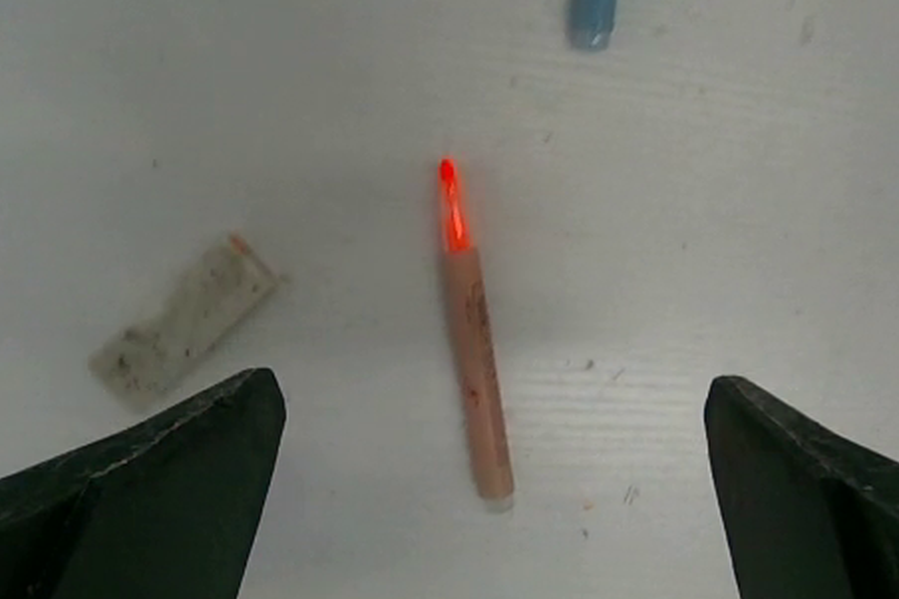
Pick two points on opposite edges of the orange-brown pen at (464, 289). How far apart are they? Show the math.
True span ≈ 10.9 cm
Edges: (444, 160), (498, 510)
Apparent span = √((498 - 444)² + (510 - 160)²) = 354 px
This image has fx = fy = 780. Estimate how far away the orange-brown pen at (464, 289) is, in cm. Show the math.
Depth = focal length · true span / apparent span = 780 · 10.9 / 354 = 24.0 cm
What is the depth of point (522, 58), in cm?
22.3
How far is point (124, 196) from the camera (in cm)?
21.9
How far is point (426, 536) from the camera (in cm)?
24.4
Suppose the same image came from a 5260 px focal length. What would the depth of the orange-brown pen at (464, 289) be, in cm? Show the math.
Depth = focal length · true span / apparent span = 5260 · 10.9 / 354 = 162.0 cm
